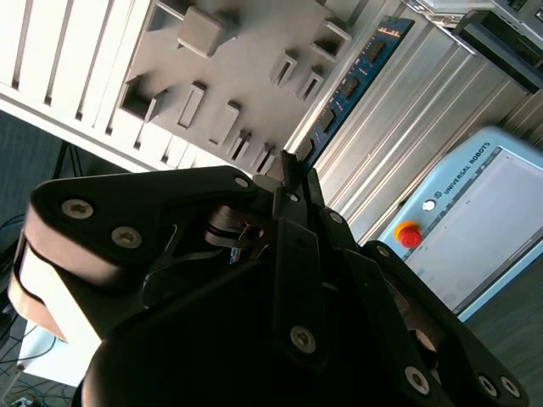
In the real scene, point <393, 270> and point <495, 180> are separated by 0.41 m, point to point.
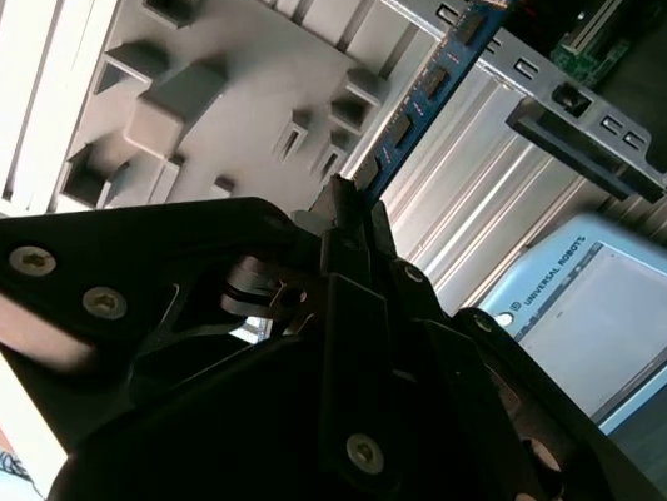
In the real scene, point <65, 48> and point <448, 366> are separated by 0.41 m, point to point.
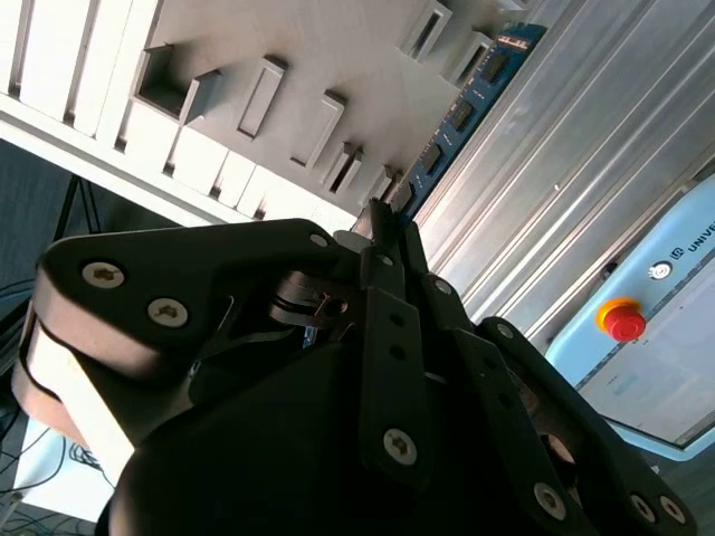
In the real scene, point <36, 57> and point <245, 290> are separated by 0.33 m, point to point.
